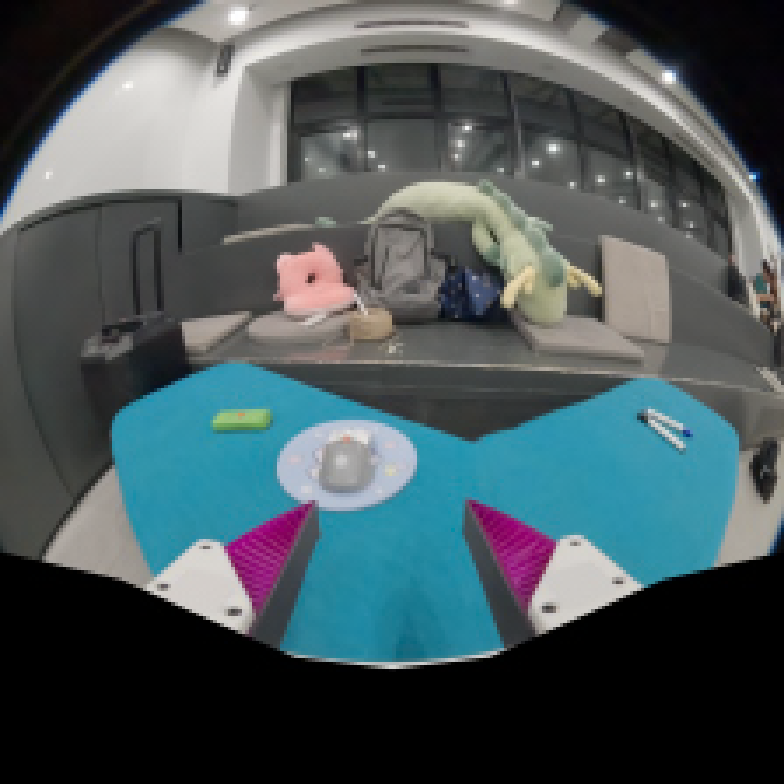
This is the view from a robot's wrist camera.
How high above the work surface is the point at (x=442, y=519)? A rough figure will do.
0 cm
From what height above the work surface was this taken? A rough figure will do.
28 cm
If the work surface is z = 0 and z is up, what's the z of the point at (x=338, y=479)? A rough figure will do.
3 cm
